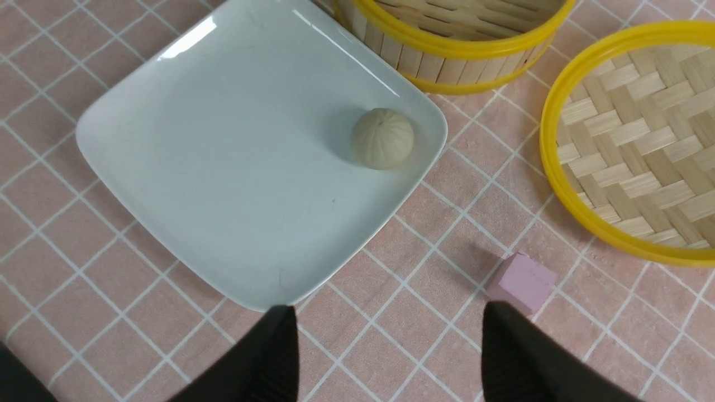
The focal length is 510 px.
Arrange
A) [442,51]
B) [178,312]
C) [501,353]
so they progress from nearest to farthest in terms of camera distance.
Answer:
[501,353], [178,312], [442,51]

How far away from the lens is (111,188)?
393mm

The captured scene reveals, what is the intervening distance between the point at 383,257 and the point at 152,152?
210mm

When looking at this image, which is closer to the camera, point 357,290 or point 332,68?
point 357,290

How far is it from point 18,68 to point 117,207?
0.165 m

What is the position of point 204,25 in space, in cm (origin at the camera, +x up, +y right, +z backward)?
(16.5, -14.6, -45.3)

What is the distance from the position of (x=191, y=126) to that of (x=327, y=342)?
215mm

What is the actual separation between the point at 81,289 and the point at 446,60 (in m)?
0.339

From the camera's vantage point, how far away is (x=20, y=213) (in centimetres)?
40.0

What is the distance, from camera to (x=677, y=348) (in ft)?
1.330

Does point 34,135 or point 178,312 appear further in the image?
point 34,135

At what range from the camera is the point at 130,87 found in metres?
0.428

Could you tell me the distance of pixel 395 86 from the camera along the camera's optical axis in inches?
17.77

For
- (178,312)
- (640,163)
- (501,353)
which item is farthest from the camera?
(640,163)

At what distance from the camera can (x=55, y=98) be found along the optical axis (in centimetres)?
43.7

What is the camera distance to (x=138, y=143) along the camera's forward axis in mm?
423

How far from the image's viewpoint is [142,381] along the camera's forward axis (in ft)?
1.201

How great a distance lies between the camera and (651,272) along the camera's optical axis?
1.398ft

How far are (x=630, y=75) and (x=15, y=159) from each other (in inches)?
21.00

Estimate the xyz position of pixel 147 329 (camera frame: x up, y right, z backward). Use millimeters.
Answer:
(-88, -164, -378)

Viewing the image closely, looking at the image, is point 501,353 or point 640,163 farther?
point 640,163

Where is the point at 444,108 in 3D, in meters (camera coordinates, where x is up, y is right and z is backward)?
(0.094, 0.070, -0.466)

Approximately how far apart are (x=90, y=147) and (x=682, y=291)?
1.628ft
